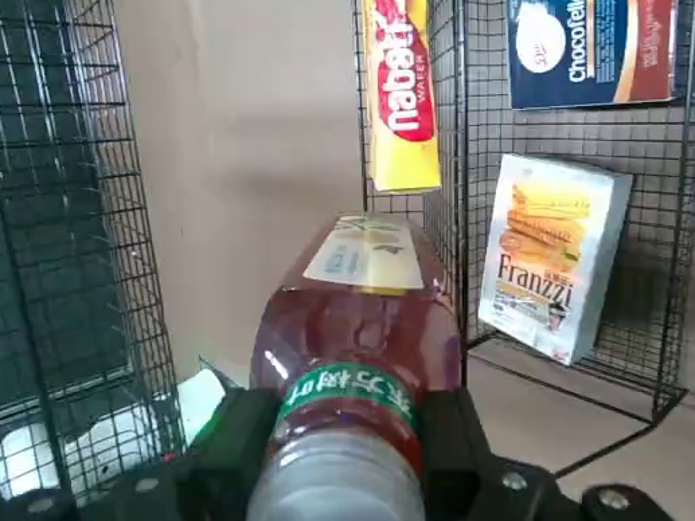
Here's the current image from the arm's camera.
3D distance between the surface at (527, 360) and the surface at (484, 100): 10 inches.
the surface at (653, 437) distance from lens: 17 inches.
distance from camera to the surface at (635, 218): 16 inches.
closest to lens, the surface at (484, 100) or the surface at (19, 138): The surface at (484, 100).
